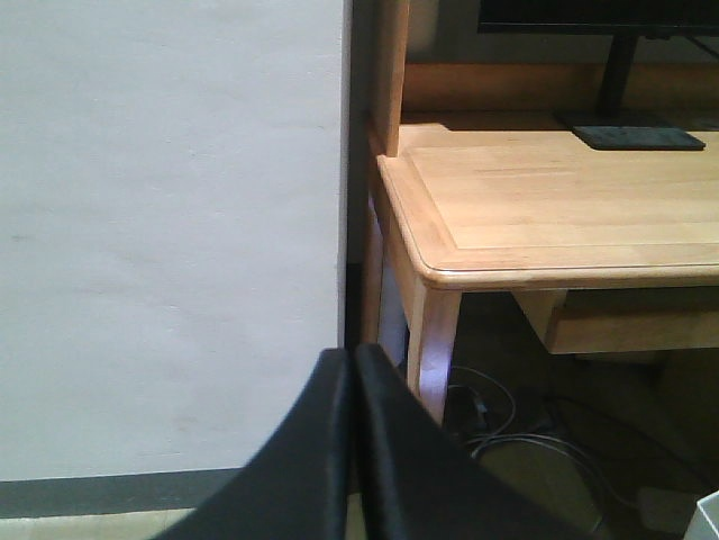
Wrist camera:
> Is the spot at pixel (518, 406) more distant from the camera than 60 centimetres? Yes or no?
yes
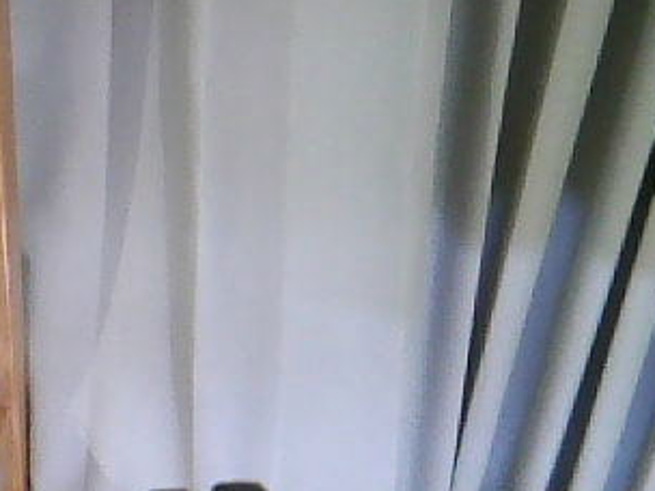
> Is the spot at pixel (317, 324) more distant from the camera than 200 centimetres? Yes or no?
no
